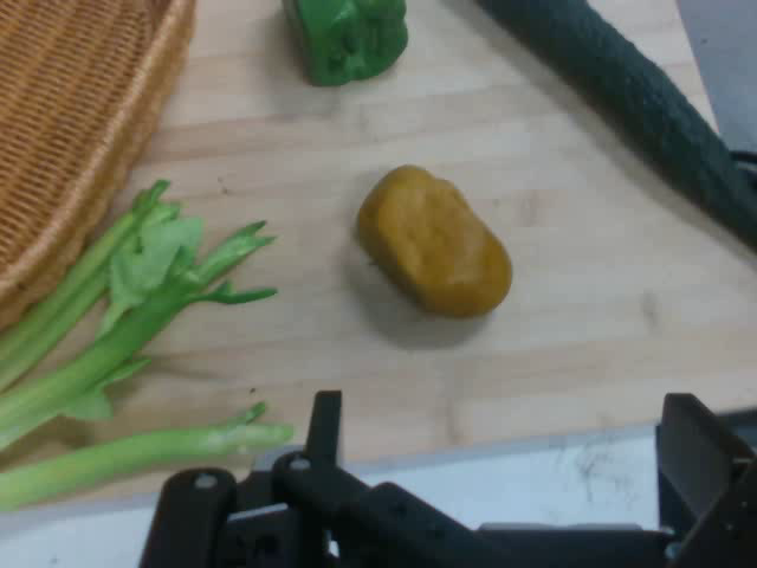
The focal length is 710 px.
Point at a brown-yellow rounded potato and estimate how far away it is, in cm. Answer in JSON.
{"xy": [434, 240], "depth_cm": 36.5}
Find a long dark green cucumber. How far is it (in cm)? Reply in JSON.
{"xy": [638, 94], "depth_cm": 41.6}
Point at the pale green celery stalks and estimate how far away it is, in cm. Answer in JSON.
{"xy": [118, 343], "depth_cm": 35.4}
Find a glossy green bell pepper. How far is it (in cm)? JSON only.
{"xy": [347, 38], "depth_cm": 40.8}
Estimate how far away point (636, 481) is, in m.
0.37
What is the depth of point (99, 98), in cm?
44.1
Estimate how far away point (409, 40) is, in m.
0.46
